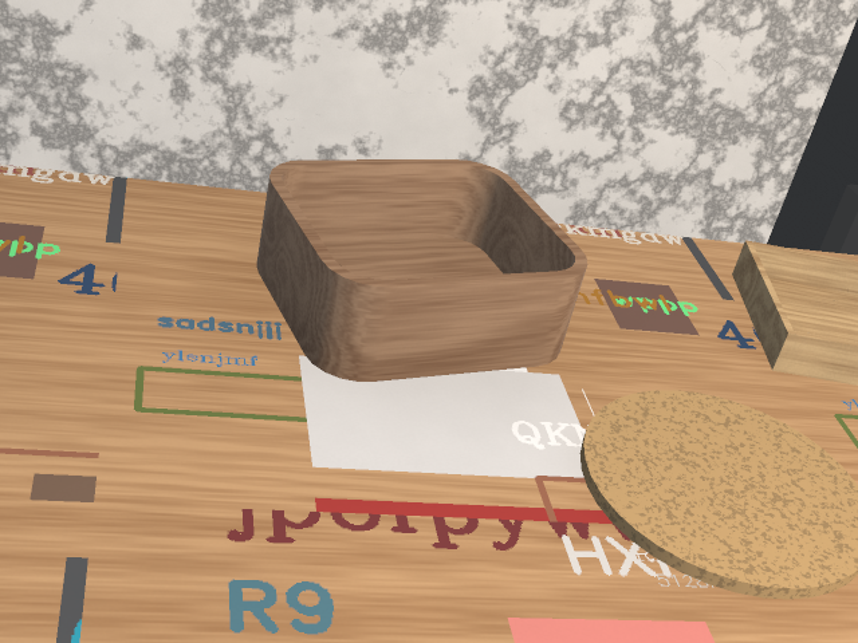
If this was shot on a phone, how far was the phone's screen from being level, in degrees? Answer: 59
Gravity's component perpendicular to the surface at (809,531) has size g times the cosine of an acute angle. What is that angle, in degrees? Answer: 0
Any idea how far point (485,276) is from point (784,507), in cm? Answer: 11
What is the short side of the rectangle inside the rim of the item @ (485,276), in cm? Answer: 7
